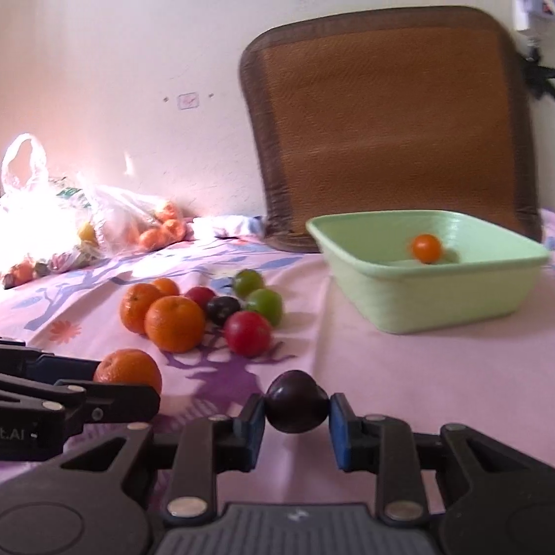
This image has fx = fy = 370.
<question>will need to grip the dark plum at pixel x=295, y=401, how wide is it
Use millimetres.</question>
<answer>Approx. 23 mm.</answer>
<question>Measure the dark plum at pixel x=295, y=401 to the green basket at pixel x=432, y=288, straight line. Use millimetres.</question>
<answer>Approx. 128 mm.</answer>
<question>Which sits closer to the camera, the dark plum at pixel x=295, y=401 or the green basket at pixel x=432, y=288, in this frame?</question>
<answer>The dark plum.</answer>
